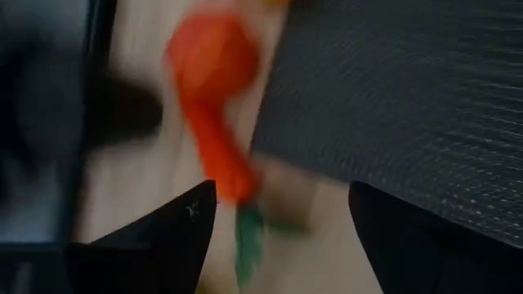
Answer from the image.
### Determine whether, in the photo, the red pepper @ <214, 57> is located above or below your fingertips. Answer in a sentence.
The red pepper @ <214, 57> appears above the fingertips in the photo.

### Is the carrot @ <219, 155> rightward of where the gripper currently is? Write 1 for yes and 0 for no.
0

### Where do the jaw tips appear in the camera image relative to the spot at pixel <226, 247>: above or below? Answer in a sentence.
The jaw tips appear above the spot at pixel <226, 247> in the camera image.

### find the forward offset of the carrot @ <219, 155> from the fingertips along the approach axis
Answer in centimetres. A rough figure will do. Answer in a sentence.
The forward distance from the fingertips along the approach axis to the carrot @ <219, 155> is 11 centimetres.

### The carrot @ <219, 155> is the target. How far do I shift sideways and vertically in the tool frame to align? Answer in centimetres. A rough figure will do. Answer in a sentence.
Move the gripper 5 centimetres to the left and 3 centimetres down.

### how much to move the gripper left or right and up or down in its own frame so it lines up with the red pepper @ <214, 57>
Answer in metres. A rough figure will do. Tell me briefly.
It's 0.05 metres to the left and 0.05 metres up.

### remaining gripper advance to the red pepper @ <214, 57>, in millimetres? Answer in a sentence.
Moving straight along its axis, the tool tip reaches the level of the red pepper @ <214, 57> after 106 millimetres.

